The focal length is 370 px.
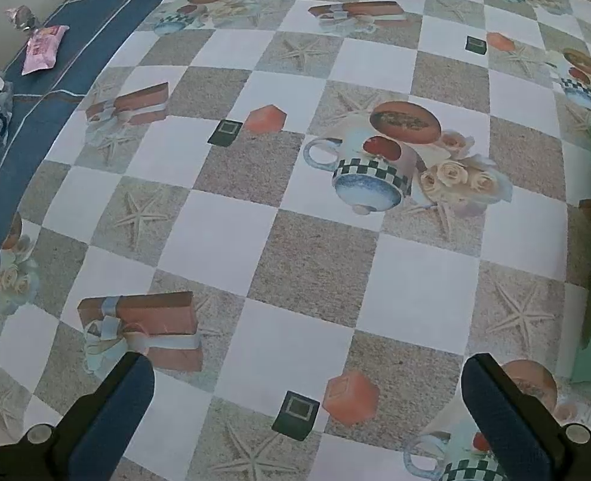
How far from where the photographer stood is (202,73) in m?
0.30

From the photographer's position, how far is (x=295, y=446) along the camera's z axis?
7.04 inches

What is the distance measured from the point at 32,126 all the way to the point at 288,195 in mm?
313

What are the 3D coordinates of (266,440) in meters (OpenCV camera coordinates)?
(-0.017, 0.110, 0.182)

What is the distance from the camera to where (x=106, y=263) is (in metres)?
0.24

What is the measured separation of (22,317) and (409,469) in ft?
0.97

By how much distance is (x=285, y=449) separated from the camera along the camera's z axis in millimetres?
179

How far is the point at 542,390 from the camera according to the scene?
0.17 metres

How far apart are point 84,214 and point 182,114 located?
11.4cm

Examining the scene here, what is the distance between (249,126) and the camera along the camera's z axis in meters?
0.27

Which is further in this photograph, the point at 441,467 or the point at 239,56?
the point at 239,56

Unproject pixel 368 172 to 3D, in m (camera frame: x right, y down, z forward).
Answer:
(0.048, -0.045, 0.238)

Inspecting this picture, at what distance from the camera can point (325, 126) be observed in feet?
0.85

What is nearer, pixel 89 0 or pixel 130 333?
pixel 130 333

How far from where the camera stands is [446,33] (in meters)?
0.29

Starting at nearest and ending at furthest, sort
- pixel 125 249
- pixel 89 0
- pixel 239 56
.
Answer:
pixel 125 249
pixel 239 56
pixel 89 0

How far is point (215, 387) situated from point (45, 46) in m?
0.46

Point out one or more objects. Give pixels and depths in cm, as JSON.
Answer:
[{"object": "lone pink snack packet", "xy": [42, 47], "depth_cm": 34.0}]
